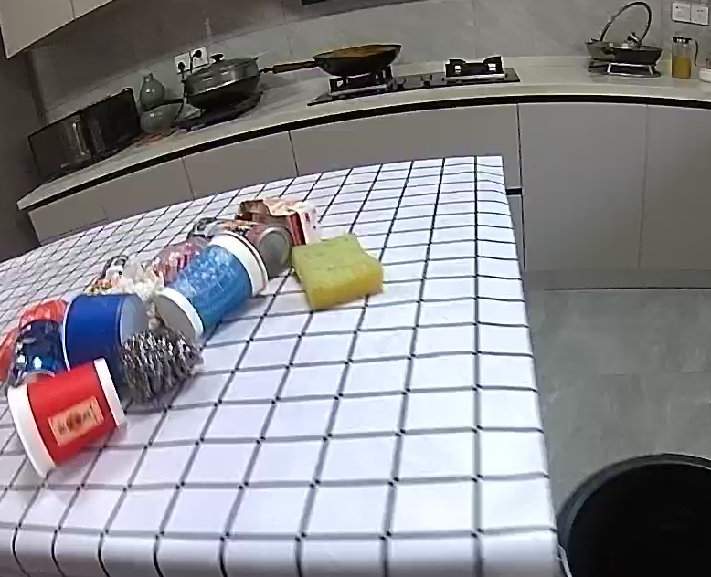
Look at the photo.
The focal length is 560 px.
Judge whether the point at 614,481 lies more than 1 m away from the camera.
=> No.
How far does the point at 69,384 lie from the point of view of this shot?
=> 36.7 cm.
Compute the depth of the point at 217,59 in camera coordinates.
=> 219.0 cm.
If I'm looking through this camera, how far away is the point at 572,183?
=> 184.9 cm.
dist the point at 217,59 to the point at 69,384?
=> 213.6 cm.
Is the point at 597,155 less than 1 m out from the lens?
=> No.
